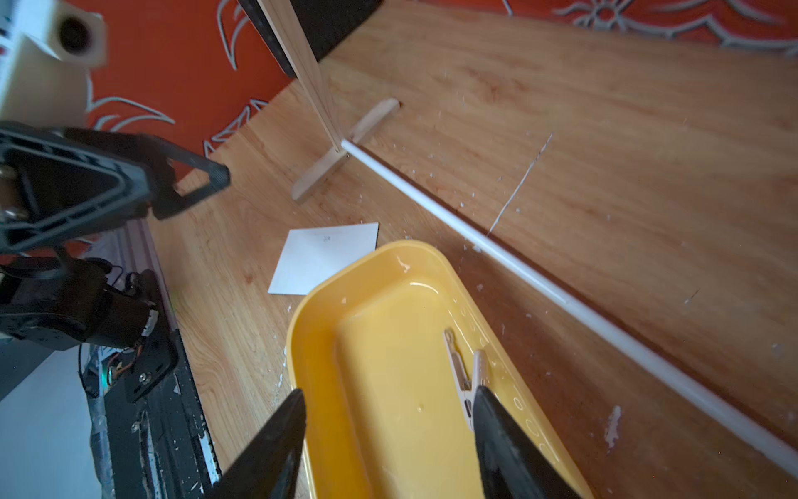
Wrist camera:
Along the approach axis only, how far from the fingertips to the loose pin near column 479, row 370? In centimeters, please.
10.6
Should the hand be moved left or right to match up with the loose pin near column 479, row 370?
right
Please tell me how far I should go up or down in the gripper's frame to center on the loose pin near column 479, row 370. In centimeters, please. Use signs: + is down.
11.0
